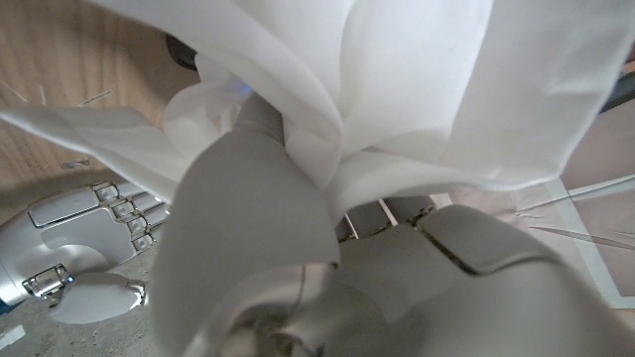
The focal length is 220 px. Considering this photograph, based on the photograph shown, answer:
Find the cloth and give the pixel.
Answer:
[398, 89]

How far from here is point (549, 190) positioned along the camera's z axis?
1.104 ft

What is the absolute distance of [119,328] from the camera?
22.65 inches

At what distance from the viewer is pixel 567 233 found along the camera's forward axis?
33.5 centimetres

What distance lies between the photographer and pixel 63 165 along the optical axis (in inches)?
7.75
